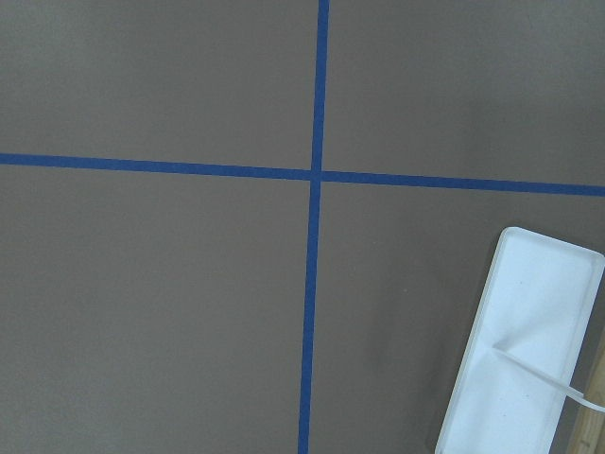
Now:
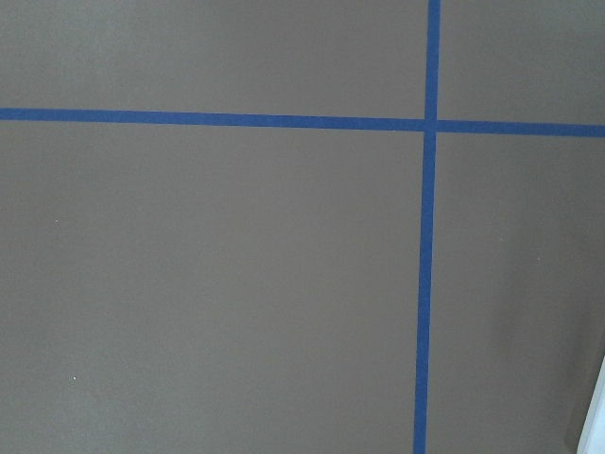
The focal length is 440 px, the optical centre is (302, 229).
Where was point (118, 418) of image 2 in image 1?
[35, 432]
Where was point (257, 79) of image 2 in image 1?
[164, 131]
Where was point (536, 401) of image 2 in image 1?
[402, 410]
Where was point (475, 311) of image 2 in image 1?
[352, 335]
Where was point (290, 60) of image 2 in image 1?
[194, 114]
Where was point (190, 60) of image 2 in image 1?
[103, 111]
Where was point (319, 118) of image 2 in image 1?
[219, 167]
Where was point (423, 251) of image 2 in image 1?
[309, 283]
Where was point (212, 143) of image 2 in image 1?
[122, 186]
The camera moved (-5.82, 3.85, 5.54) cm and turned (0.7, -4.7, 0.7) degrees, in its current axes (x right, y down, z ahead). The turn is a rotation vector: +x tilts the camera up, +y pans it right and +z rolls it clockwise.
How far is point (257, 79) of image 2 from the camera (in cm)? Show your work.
In image 1: (164, 131)
Lens distortion: small
Corrected for the turn = (164, 131) rotated by (-0.7, 4.7, -0.7) degrees = (202, 140)
Disparity in y = 140 − 79 = 61 px
Pixels from centre = 140 − 229 = -89 px
Depth = (focal length × move down − pixels from centre × move ahead) ÷ disparity = (440 × 3.85 − (-89) × 5.54) ÷ 61 = (1694 − (-493.06)) ÷ 61 = 2187.06 ÷ 61 = 35.9 cm
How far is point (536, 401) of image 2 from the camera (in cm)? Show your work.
In image 1: (402, 410)
Lens distortion: small
Corrected for the turn = (402, 410) rotated by (-0.7, 4.7, -0.7) degrees = (444, 419)
Disparity in x = 444 − 536 = -92 px
Pixels from centre = 444 − 302 = 142 px
Depth = (focal length × move right − pixels from centre × move ahead) ÷ disparity = (440 × (-5.82) − 142 × 5.54) ÷ (-92) = (-2560.8 − 786.68) ÷ (-92) = -3347.48 ÷ (-92) = 36.4 cm
